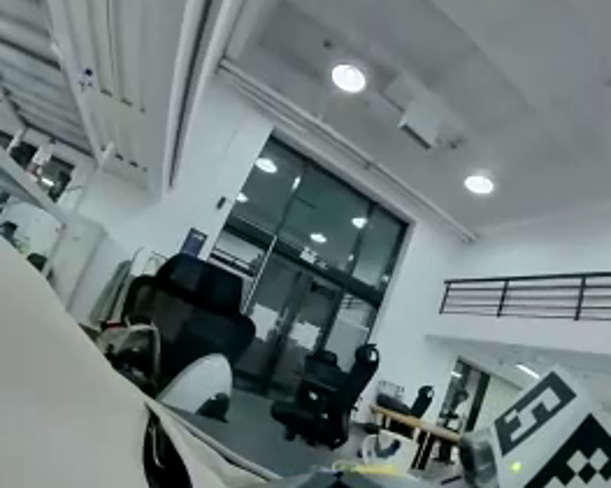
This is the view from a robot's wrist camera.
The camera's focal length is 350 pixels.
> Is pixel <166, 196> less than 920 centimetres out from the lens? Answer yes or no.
Yes
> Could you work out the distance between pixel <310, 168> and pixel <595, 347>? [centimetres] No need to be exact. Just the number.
567
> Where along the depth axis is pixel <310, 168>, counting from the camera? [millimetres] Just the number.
6743
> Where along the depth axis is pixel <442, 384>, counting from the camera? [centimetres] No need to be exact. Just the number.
655
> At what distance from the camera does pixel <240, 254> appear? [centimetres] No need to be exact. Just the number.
595
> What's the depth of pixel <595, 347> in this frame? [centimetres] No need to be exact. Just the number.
384
